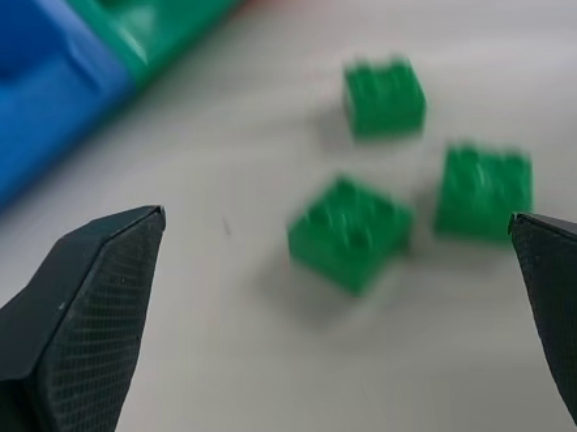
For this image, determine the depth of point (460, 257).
170 mm.
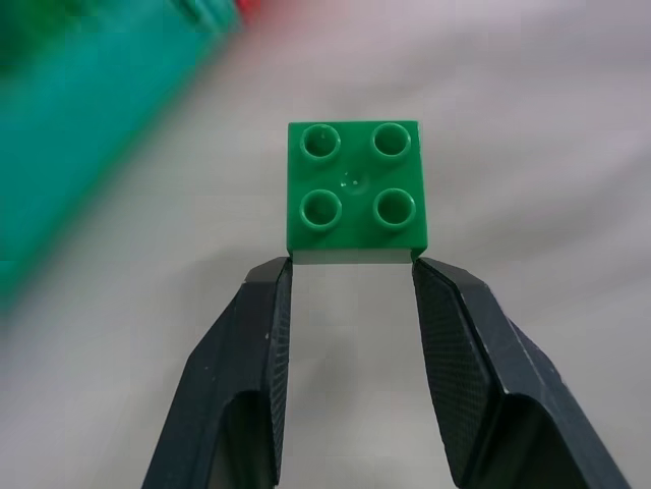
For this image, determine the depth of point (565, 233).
130 mm.
